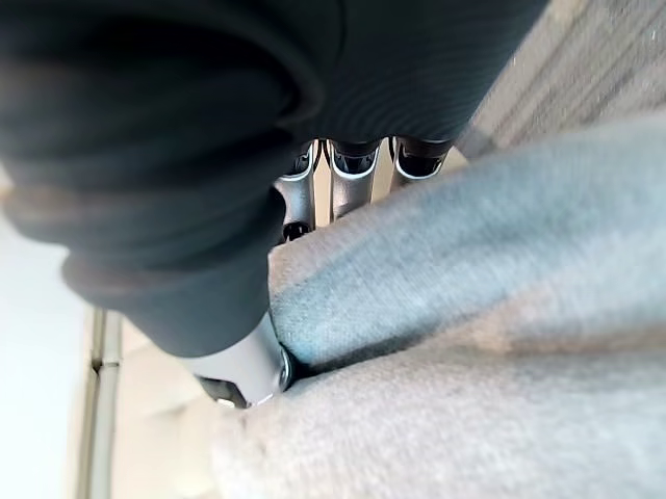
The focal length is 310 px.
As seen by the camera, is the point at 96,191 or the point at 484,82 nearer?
the point at 96,191

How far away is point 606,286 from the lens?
0.283 feet

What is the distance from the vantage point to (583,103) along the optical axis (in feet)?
1.53

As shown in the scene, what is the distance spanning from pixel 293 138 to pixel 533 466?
8.2 centimetres

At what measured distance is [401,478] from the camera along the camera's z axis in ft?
0.23

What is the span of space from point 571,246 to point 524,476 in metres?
0.07

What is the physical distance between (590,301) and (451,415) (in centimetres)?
5.1

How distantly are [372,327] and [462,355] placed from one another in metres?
0.02

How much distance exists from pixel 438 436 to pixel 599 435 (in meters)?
0.03

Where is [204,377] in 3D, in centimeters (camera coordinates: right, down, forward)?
(-3.2, 3.0, 8.2)

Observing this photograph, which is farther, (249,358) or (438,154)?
(438,154)

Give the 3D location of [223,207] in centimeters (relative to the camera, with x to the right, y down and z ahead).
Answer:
(-1.6, -0.9, 5.1)

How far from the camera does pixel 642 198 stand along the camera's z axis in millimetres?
86

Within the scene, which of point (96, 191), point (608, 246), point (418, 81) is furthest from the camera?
point (608, 246)

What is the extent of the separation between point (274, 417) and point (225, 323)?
0.04 m

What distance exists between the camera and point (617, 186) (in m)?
0.09

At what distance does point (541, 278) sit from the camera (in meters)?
0.10

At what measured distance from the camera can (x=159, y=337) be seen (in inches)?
2.66

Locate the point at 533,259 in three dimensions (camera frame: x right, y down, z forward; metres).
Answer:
(0.065, -0.001, 0.098)

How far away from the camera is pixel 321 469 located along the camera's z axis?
0.256 feet

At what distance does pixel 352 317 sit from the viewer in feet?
0.30

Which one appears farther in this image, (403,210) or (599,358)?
(403,210)

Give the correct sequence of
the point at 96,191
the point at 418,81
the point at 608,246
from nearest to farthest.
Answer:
the point at 96,191 < the point at 418,81 < the point at 608,246
